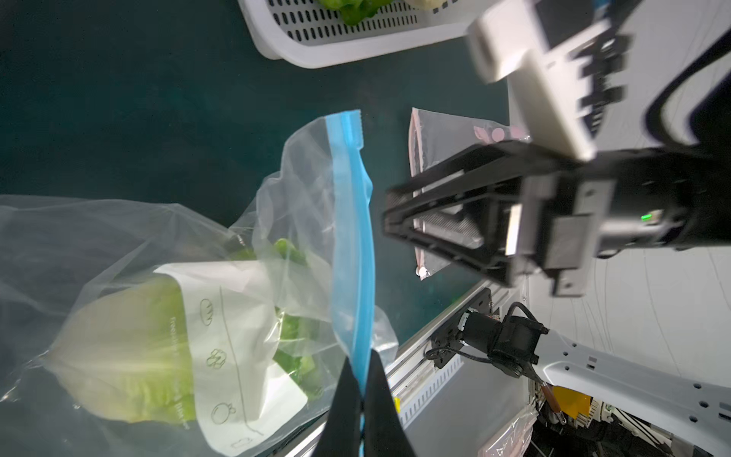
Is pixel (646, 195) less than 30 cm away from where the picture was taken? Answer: Yes
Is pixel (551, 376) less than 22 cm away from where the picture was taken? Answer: No
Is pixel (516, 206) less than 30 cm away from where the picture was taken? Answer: Yes
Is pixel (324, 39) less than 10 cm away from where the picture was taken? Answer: No
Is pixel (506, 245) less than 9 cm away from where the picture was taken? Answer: No
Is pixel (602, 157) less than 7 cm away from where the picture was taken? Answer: No
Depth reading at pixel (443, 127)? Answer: 41.9 cm, roughly.
